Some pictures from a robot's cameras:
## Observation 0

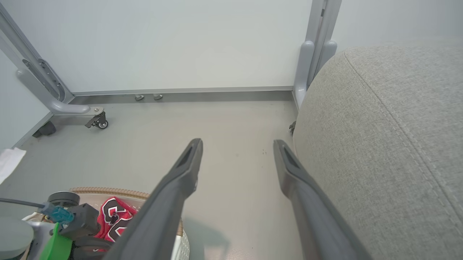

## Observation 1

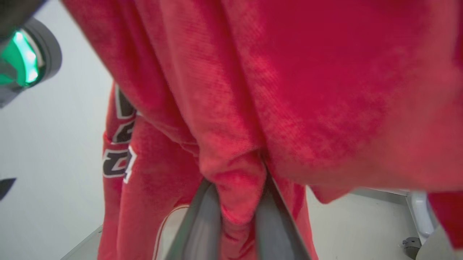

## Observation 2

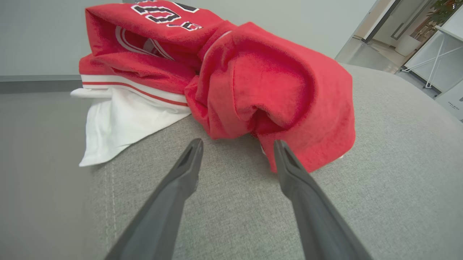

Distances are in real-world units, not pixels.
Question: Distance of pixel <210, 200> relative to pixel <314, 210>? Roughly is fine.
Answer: Roughly 8 cm.

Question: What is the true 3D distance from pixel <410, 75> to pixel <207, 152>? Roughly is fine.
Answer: Roughly 345 cm.

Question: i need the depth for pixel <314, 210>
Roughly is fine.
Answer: Roughly 7 cm.

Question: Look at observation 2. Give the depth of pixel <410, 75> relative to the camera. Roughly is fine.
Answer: Roughly 237 cm.

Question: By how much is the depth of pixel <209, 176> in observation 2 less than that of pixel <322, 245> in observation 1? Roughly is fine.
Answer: 37 cm.

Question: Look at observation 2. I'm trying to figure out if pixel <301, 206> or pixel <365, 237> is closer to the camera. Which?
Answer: Pixel <301, 206>.

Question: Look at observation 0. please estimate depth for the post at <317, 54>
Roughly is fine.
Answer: Roughly 53 cm.

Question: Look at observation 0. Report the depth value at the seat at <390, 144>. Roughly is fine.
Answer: Roughly 15 cm.

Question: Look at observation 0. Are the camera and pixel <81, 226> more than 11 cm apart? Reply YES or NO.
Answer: YES.

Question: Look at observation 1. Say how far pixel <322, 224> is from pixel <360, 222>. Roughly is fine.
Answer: Roughly 12 cm.

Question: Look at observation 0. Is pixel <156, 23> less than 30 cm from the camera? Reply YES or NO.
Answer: NO.

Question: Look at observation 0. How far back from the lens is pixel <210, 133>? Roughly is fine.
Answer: Roughly 59 cm.

